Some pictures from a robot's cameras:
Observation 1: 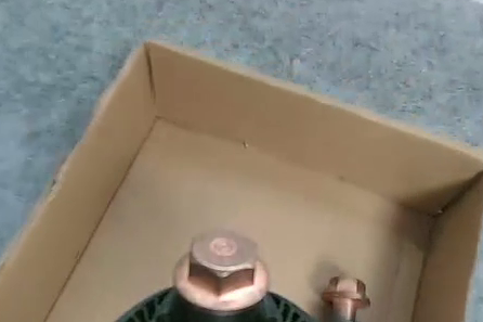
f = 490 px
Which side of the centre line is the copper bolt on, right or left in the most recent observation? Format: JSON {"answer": "right"}
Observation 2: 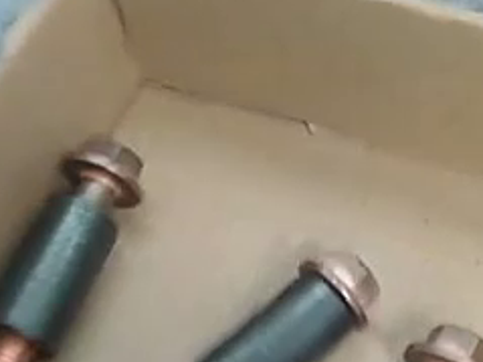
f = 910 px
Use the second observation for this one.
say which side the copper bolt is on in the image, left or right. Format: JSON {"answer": "left"}
